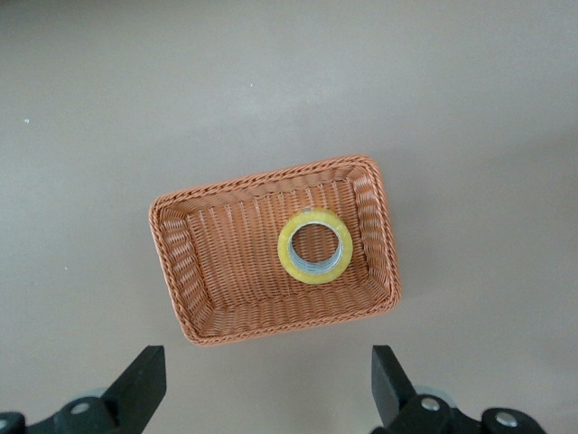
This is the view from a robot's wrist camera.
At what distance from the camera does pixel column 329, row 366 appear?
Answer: About 61.0 centimeters.
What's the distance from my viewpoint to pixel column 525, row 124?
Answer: About 53.6 centimeters.
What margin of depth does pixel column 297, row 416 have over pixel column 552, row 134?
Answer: About 8.9 centimeters.
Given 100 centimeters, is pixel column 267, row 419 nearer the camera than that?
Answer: Yes.
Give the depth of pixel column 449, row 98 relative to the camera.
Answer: About 53.2 centimeters.
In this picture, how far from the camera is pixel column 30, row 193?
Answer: About 56.7 centimeters.
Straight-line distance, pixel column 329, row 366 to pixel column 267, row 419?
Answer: About 15.2 centimeters.
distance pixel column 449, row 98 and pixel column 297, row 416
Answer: About 59.4 centimeters.
